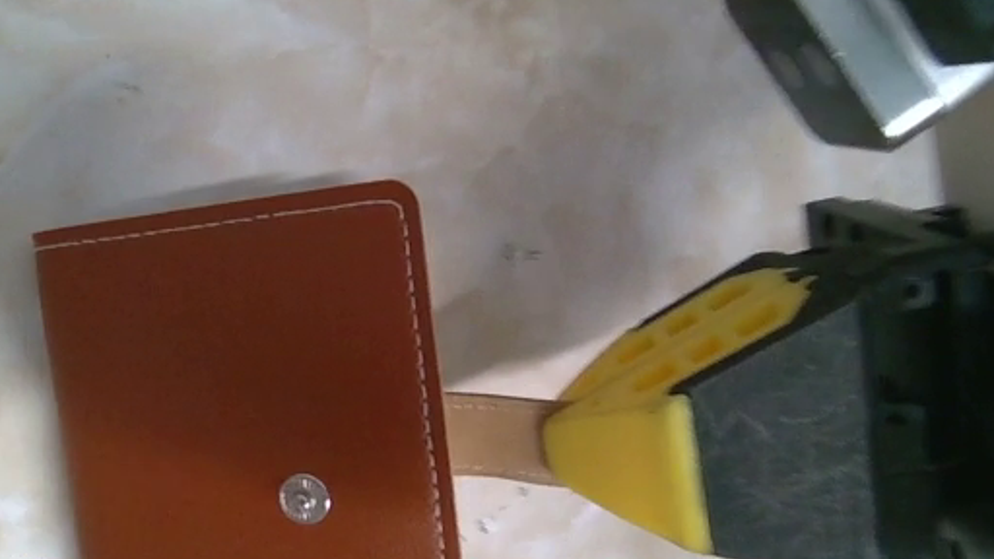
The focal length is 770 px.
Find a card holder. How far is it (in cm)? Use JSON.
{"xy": [255, 499], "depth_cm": 14.1}
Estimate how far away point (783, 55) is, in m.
0.161
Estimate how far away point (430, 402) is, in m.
0.136
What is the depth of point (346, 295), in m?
0.136
